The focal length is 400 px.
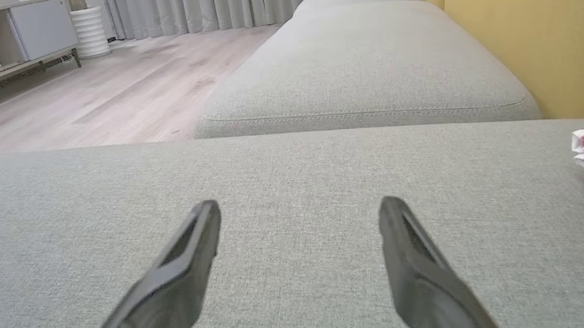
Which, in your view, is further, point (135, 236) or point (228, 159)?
point (228, 159)

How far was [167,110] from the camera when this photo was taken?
5.998 feet

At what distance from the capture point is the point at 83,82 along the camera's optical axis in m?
2.491

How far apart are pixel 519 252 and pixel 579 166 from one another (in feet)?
0.441

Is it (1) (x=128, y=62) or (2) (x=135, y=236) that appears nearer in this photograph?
(2) (x=135, y=236)

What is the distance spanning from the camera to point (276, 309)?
21.5cm

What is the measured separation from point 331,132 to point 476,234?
230 millimetres

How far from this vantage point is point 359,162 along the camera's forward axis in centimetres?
35.4

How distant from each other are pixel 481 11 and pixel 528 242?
3.064 feet

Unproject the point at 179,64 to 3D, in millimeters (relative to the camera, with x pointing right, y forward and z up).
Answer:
(-742, 2641, 658)

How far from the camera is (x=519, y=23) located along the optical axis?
765 millimetres

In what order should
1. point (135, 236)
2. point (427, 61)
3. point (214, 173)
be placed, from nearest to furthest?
point (135, 236), point (214, 173), point (427, 61)

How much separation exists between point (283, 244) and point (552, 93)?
584 millimetres

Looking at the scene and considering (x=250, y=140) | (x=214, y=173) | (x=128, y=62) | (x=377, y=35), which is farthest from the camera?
(x=128, y=62)

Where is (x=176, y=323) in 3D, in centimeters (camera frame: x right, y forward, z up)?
(-2.2, 7.5, -3.1)

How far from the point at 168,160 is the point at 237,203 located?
0.140m

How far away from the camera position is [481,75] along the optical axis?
0.639 m

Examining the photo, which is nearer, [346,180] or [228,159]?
[346,180]

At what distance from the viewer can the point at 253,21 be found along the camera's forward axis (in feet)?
12.231

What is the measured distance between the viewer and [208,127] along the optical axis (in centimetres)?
65.3

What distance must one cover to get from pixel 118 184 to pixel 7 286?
13.1 cm

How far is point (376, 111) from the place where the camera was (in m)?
0.595

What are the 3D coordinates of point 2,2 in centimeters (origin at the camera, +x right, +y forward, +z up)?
(-198.9, 271.4, 111.3)
